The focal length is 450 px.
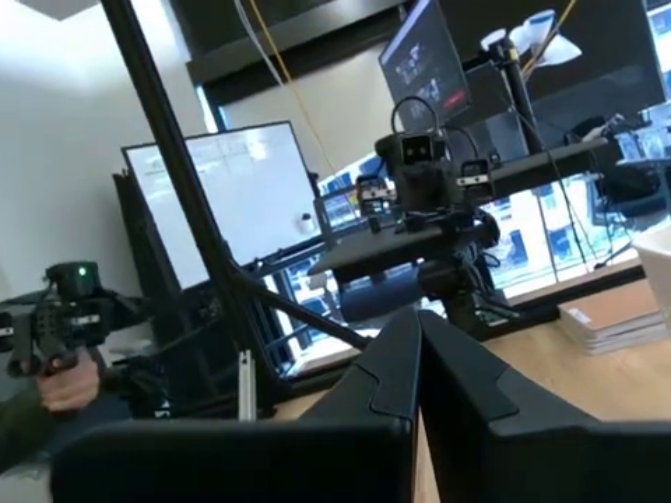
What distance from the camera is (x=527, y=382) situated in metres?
0.067

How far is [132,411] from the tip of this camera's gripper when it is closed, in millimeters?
899

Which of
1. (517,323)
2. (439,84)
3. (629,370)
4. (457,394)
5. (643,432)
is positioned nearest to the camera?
(643,432)

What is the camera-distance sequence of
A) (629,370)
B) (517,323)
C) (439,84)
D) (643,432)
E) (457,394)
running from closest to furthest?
(643,432) < (457,394) < (629,370) < (517,323) < (439,84)

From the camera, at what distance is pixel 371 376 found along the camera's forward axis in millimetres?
70

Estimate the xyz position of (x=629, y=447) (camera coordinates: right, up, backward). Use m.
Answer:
(0.023, -0.015, -0.032)

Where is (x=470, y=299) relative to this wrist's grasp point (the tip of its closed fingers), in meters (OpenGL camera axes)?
(0.200, -0.060, -0.613)

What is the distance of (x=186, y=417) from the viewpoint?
0.871 meters

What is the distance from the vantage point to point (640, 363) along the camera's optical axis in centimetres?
48.1

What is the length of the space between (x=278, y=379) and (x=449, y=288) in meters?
0.340

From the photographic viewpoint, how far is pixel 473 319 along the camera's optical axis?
2.360 feet

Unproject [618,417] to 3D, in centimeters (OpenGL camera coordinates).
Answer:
(27.7, -16.2, -41.6)

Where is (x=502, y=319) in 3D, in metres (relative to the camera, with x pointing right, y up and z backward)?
(0.275, -0.111, -0.718)

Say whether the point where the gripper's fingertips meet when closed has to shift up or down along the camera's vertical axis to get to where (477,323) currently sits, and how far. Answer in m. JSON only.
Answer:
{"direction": "down", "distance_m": 0.099}

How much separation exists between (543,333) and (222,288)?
51.8 centimetres

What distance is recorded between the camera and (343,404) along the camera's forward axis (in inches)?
2.44

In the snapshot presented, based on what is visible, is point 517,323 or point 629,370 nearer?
point 629,370

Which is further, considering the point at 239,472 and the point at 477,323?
the point at 477,323

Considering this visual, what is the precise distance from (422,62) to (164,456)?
155.1cm

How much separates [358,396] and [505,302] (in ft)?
2.513

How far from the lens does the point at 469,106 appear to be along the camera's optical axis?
1.266 meters

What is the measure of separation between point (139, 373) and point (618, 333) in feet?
2.616

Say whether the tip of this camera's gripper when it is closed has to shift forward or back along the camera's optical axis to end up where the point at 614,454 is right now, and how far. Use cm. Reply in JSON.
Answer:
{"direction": "back", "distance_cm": 7.5}

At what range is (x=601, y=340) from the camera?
0.536m

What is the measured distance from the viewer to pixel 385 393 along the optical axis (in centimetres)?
6.4

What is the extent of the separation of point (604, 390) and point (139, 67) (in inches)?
30.40

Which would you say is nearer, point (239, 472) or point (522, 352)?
point (239, 472)
